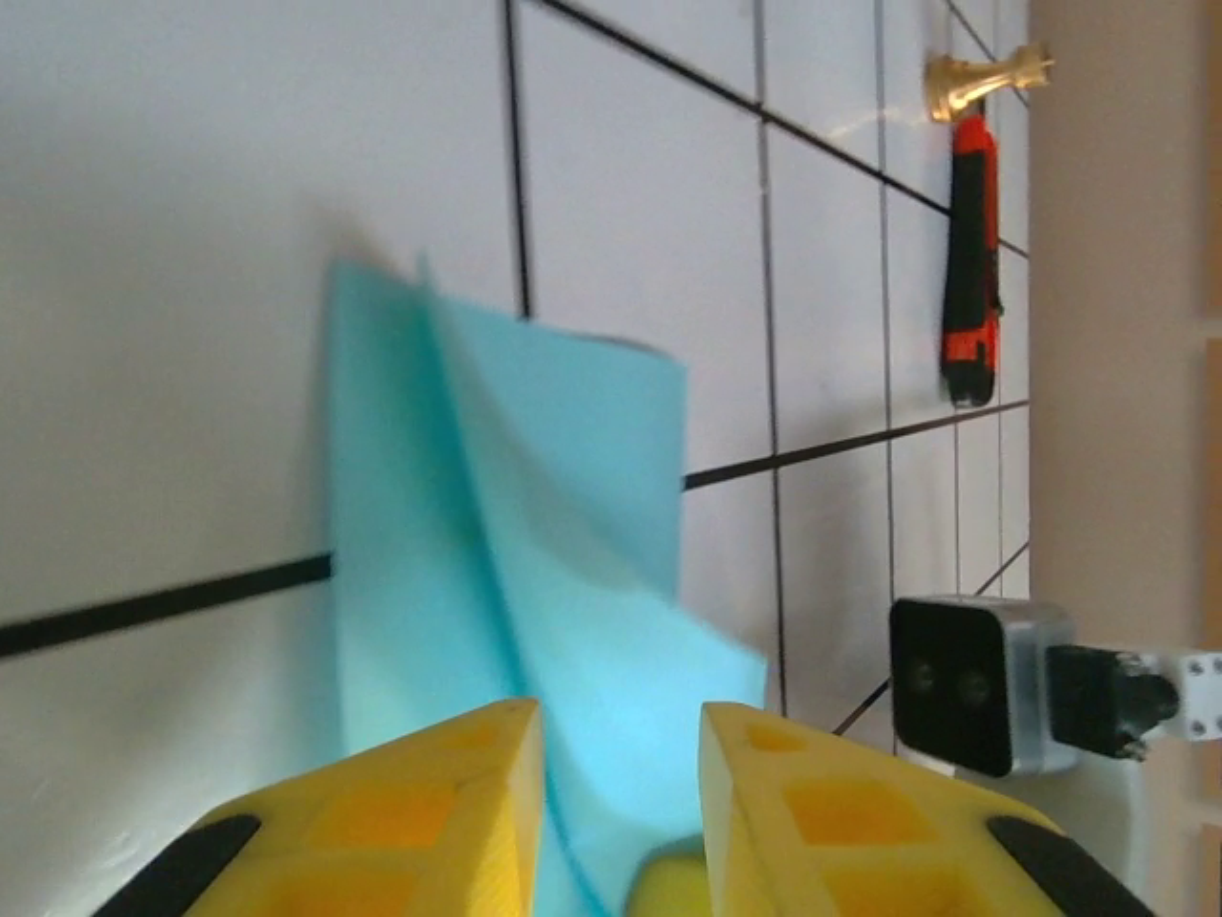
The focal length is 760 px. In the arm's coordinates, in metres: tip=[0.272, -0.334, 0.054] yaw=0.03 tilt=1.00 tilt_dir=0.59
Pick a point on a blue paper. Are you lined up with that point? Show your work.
Blue paper: pixel (506, 453)
Where the gripper would land if lowered straight down: (393, 676)
Offset right in the image: about 0.023 m
Offset up in the image: about 0.035 m
Image right, in the arm's axes = (cos(yaw), sin(yaw)) = (cos(0.03), sin(0.03)) = (1.000, 0.030)
Image up, in the arm's axes = (-sin(yaw), cos(yaw)) = (-0.030, 1.000)
Move = offset right * image right + offset up * image up = 0.023 * (1.000, 0.030) + 0.035 * (-0.030, 1.000) = (0.022, 0.036) m
New position = tip + move = (0.272, -0.334) + (0.022, 0.036) = (0.294, -0.298) m
Distance to move = sqrt(0.022^2 + 0.036^2) = 0.042 m
Lined up (within 0.02 m)? 0.042 >= 0.02, so no
